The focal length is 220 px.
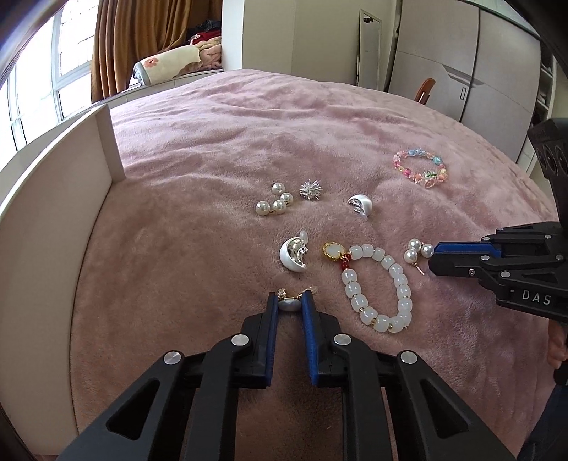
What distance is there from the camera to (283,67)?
44.53 inches

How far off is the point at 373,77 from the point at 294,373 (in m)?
2.519

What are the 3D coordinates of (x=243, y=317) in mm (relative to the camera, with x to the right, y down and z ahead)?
(-24, 40, 115)

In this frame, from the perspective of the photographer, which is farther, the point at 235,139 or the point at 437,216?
the point at 235,139

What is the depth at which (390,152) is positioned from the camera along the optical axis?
24.8 centimetres

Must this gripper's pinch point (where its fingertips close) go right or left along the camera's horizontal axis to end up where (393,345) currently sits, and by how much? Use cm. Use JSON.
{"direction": "right", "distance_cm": 6.3}

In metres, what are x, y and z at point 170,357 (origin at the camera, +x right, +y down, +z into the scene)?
(-0.043, 0.041, 0.064)

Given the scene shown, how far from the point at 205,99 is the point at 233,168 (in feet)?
1.182

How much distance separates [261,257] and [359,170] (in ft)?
0.499

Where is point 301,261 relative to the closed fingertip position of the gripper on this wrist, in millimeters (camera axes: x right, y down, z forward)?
(10, -24, 12)

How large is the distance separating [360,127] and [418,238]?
0.214 m

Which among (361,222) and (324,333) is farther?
(361,222)

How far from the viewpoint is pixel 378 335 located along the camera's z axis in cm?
11.2

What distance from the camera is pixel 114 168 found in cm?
18.5

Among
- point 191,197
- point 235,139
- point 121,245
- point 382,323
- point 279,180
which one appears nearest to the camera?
point 382,323

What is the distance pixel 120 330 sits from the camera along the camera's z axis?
0.322ft

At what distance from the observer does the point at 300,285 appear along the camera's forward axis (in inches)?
5.25

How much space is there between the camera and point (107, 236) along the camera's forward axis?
5.65 inches

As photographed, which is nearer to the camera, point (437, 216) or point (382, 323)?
point (382, 323)

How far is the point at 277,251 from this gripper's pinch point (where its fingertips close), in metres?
0.036

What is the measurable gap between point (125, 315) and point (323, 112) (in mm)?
384

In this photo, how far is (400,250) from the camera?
160 millimetres

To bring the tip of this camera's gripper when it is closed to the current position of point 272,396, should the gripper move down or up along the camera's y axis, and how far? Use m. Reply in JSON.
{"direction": "down", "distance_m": 0.039}

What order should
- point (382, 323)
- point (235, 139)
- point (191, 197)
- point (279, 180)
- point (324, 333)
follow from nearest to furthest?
point (324, 333) → point (382, 323) → point (191, 197) → point (279, 180) → point (235, 139)

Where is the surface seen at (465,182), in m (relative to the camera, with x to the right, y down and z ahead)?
(0.233, -0.082, 0.204)

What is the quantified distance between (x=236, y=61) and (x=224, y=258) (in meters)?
1.501

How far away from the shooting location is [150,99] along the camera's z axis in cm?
43.8
